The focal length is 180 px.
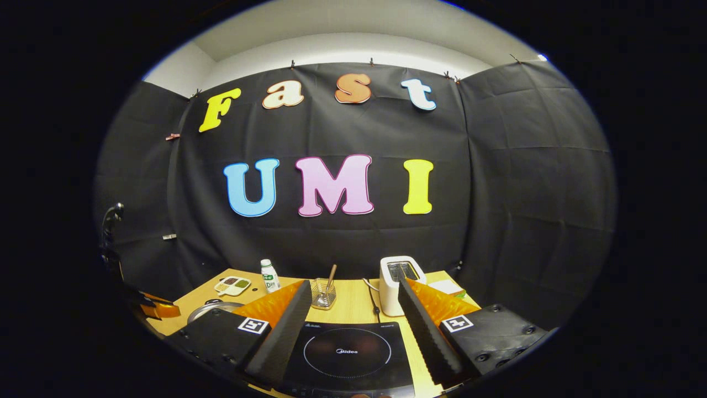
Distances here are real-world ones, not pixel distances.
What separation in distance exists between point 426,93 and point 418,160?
57.2 cm

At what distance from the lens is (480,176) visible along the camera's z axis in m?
0.869

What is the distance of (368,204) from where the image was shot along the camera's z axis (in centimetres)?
87.8

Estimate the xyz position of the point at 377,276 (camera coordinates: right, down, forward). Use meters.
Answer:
(0.126, 0.455, 0.893)

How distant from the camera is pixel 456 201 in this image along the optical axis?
0.924 m

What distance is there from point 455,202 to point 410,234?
1.157ft

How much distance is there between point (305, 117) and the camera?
0.836m

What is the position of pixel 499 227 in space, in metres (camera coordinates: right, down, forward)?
(0.794, 0.149, 0.725)

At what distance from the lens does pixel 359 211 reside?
87.6 cm

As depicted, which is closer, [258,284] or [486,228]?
[258,284]

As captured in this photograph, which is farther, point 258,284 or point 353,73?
point 353,73

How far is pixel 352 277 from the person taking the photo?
2.895 ft

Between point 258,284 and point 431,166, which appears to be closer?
point 258,284

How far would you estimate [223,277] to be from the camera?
0.658m

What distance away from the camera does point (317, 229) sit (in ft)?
2.830

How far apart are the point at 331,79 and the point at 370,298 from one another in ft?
4.299

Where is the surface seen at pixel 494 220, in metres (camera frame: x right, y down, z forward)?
(0.782, 0.107, 0.762)

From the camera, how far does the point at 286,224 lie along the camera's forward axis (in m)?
0.850

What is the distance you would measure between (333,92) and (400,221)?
919 mm

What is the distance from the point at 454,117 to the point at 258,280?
158.1cm

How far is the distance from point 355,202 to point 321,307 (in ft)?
1.852
